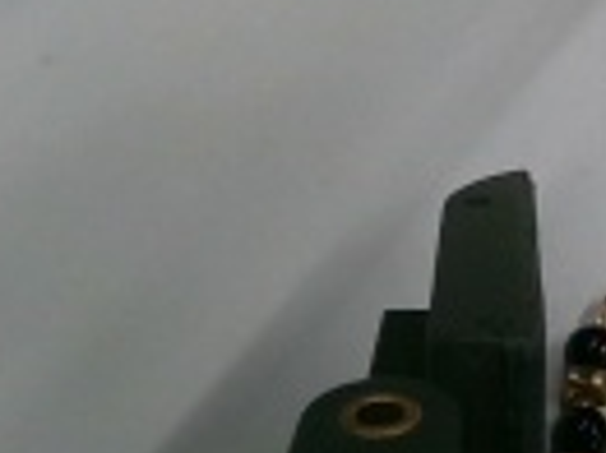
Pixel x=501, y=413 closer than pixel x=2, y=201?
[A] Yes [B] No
A
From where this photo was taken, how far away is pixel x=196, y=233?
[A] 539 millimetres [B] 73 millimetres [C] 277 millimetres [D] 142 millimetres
D
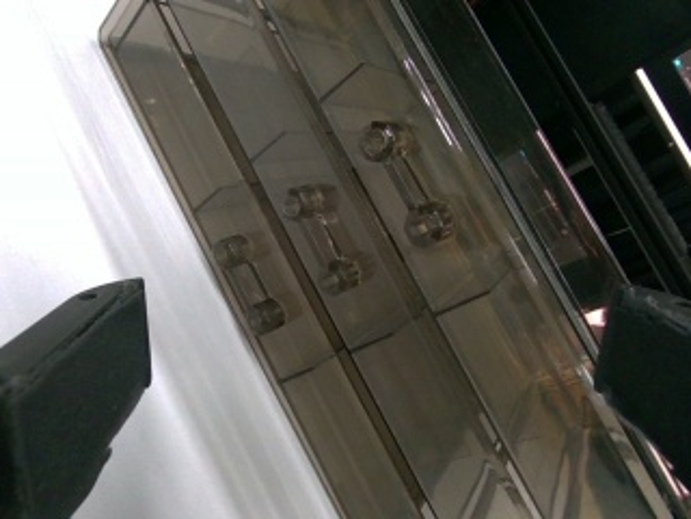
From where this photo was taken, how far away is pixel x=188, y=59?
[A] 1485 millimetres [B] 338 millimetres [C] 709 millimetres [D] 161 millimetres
D
